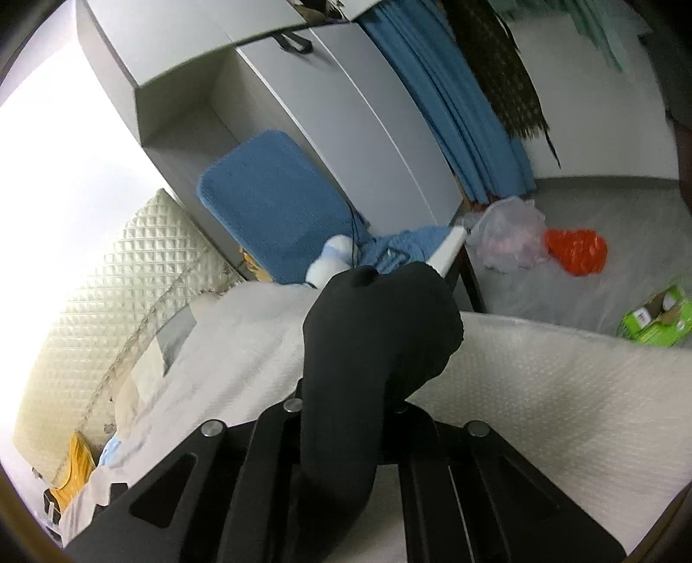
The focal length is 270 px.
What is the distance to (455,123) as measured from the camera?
3.620 feet

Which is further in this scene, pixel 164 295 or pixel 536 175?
pixel 536 175

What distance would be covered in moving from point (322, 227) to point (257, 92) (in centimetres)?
57.4

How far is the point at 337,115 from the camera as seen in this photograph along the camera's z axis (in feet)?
2.820

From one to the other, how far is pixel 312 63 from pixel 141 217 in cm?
93.0

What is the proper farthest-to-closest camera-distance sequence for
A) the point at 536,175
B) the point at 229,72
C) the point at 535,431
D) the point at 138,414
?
the point at 536,175, the point at 229,72, the point at 138,414, the point at 535,431

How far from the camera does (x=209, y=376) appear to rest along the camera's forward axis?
1.624 feet

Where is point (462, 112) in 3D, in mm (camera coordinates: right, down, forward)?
(594, -875, 1028)

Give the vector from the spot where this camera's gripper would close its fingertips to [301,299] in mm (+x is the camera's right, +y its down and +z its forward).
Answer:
(-90, -13, 429)

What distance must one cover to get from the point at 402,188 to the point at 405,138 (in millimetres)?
264

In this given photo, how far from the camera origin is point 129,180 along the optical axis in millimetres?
865

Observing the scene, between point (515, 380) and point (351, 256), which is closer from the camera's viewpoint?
point (515, 380)

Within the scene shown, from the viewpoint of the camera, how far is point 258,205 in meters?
0.729

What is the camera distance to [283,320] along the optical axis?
0.500 meters

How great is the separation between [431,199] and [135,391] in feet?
4.921

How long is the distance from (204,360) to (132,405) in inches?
17.71

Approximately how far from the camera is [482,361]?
23.7 cm

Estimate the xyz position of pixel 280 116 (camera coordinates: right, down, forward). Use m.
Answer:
(-0.222, -0.603, 0.784)

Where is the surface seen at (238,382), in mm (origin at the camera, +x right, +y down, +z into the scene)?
(-188, 169, 431)

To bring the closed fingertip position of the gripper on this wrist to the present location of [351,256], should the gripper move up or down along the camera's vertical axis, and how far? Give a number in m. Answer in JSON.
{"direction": "up", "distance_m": 0.132}

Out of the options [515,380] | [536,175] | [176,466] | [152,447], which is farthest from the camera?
[536,175]

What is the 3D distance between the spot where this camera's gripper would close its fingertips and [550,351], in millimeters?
209

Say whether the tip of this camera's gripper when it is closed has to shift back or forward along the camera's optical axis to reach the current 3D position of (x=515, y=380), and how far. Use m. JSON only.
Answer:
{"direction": "forward", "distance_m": 0.069}

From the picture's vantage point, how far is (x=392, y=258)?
29.48 inches

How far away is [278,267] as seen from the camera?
765 millimetres

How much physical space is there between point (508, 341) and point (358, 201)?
2.658ft

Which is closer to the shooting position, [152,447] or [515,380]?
[515,380]
